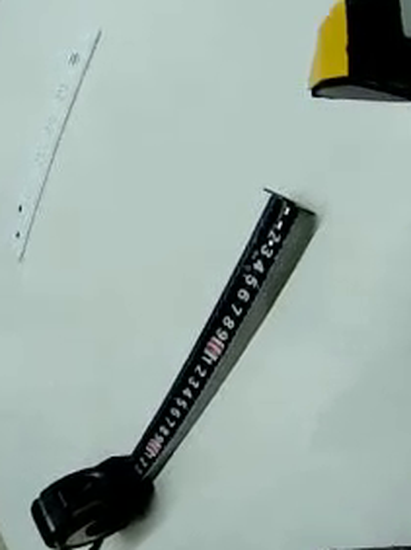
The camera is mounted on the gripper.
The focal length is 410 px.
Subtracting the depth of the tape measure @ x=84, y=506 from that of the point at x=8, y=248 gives 0.245 m.
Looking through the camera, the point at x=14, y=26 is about 0.585 m away.
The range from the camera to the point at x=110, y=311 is 0.347 m.
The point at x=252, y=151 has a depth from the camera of 0.257 m.
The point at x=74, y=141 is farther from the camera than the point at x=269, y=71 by 0.156 m.
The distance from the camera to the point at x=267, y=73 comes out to 0.248 m.
